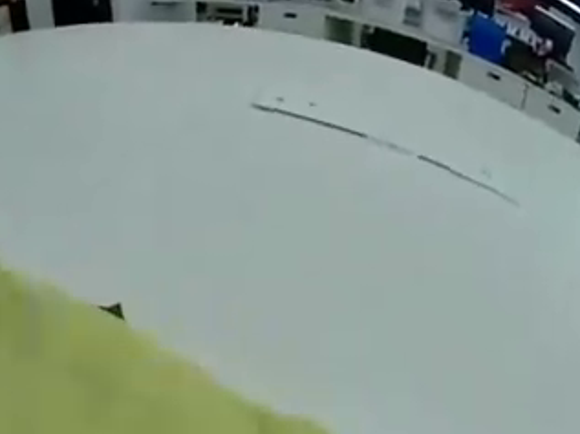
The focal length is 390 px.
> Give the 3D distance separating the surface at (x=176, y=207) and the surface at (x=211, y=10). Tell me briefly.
It comes to 3.169 m.
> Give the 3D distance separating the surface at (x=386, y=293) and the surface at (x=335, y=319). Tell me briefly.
It comes to 0.038 m.
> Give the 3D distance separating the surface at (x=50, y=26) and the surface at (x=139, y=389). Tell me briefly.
It comes to 3.331 m.
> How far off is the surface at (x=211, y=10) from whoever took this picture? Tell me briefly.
2.852 m or so.
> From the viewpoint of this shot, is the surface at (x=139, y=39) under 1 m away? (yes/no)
yes
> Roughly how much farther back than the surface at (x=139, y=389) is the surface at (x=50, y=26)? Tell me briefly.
Around 2.305 m, I think.
